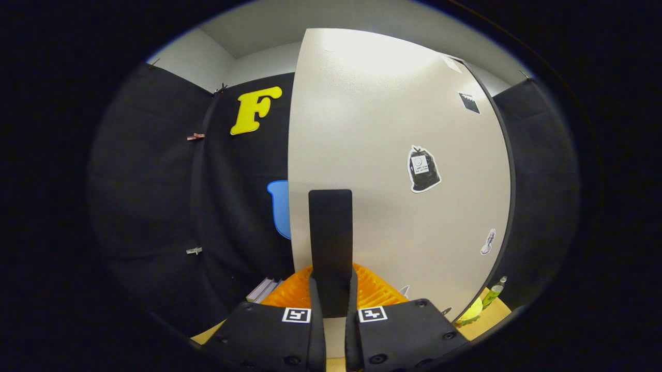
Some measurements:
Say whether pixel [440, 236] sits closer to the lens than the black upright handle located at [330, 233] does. no
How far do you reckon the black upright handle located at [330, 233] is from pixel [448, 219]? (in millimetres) My estimate is 150 mm.
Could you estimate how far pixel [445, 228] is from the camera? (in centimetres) Roughly 17.2 cm from the viewpoint.
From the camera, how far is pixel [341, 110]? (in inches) Estimated at 6.4 in.
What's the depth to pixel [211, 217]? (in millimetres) Looks like 689 mm.
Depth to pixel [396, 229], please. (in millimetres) It's roughly 169 mm from the lens.
